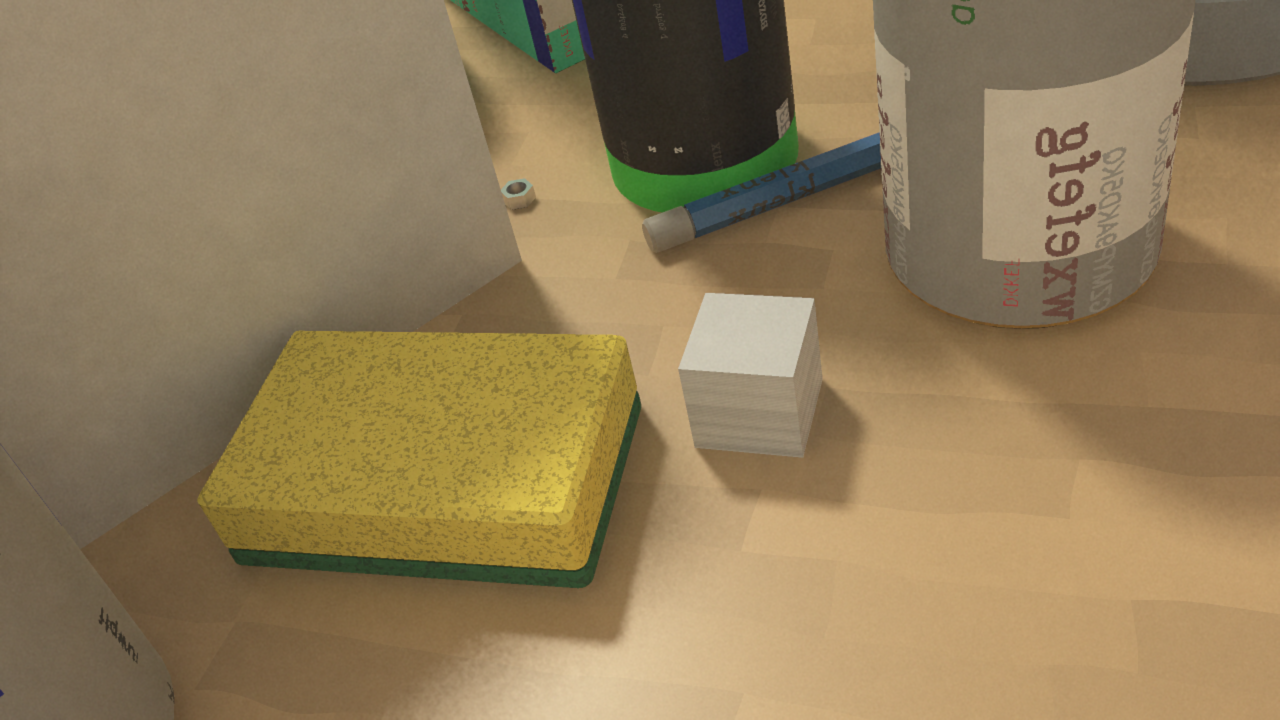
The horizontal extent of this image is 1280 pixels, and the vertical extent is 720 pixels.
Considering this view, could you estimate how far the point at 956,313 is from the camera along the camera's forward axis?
336 millimetres

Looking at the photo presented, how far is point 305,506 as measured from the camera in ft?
0.98

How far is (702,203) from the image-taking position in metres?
0.38

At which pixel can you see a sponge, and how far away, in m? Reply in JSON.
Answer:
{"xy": [431, 456], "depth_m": 0.301}

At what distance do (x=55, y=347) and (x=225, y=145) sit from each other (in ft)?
0.21

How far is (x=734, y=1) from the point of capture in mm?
353

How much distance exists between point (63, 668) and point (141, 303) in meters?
0.10

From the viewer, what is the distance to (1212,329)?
0.32 meters

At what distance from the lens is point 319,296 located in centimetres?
35.1

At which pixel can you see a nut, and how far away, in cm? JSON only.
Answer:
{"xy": [518, 194], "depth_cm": 41.3}

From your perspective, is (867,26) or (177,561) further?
(867,26)

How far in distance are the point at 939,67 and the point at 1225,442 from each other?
110 mm

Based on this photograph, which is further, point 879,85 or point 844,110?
point 844,110

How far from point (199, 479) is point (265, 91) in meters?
0.11

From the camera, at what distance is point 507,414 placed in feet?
1.01

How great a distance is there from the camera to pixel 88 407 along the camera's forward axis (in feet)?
1.05

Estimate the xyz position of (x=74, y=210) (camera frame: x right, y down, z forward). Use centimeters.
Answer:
(-13.2, -3.5, 29.5)

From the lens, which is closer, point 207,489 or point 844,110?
point 207,489

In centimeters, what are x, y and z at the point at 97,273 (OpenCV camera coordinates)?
(-13.1, -2.1, 30.5)
